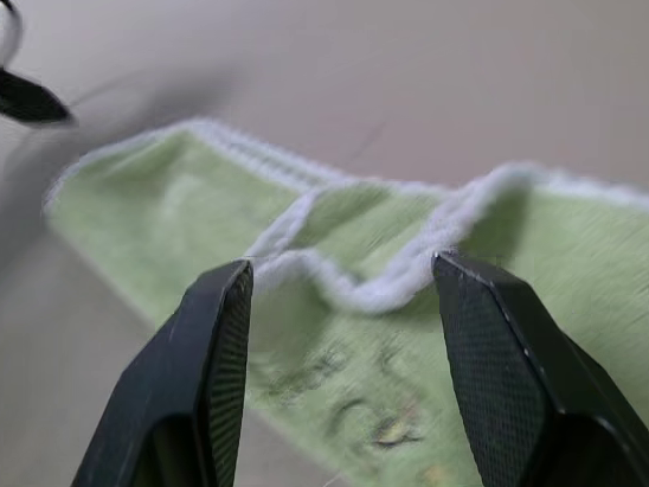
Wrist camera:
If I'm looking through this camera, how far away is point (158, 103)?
33.3 cm
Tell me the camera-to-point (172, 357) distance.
6.5 cm
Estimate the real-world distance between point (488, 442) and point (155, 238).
20.6 cm
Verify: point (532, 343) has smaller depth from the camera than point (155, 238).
Yes
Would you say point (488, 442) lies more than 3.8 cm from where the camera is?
Yes
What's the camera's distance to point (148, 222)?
25.1 cm
